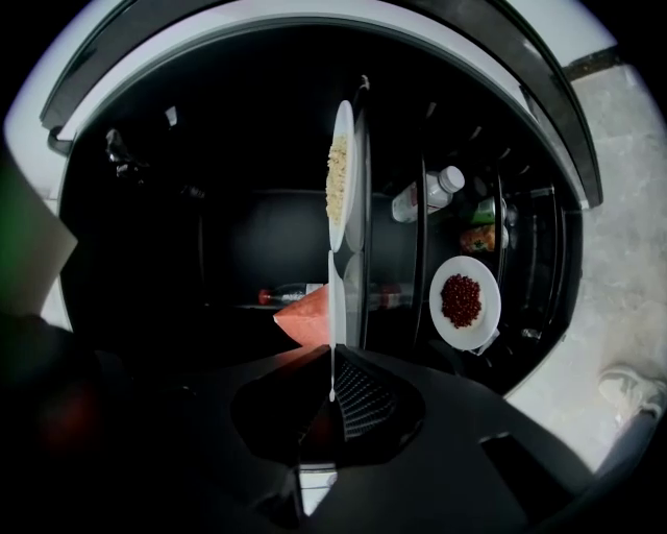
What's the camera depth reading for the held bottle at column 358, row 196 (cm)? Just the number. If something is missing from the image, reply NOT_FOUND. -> NOT_FOUND
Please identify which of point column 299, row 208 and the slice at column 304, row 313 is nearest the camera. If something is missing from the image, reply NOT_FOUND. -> slice at column 304, row 313
